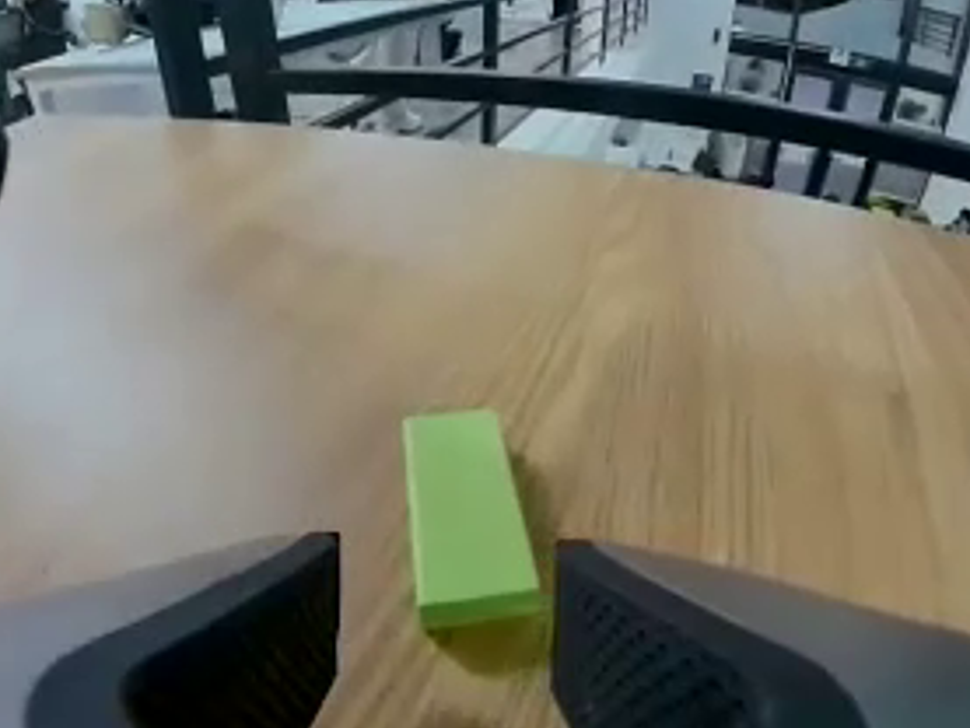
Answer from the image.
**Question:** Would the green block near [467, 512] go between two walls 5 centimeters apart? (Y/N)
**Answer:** Y.

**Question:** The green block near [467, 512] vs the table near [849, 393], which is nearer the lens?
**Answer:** green block

